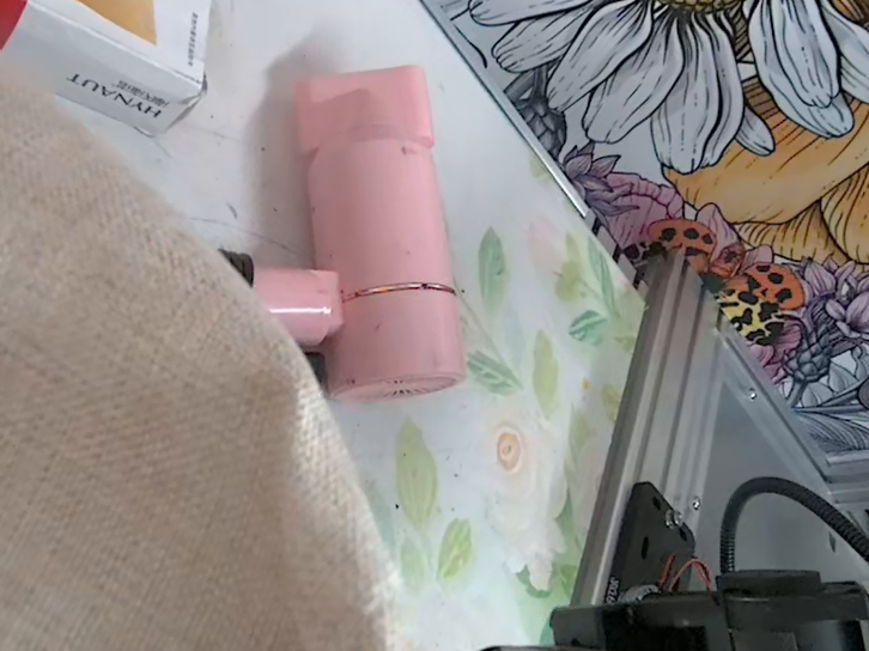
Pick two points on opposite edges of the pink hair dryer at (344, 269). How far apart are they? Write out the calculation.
Real size ≈ 15.9 cm
Edge pixels: (316, 78), (363, 398)
Size in pixels = √((363 − 316)² + (398 − 78)²) = 323 px
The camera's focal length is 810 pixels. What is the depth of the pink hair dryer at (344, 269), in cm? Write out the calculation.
Distance from the camera = focal length × real size / size in pixels = 810 × 15.9 / 323 = 39.9 cm
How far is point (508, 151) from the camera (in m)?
0.559
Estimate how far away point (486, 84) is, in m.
0.564
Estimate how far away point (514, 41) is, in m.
0.627
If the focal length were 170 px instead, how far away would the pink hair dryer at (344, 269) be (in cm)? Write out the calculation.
Distance from the camera = focal length × real size / size in pixels = 170 × 15.9 / 323 = 8.4 cm
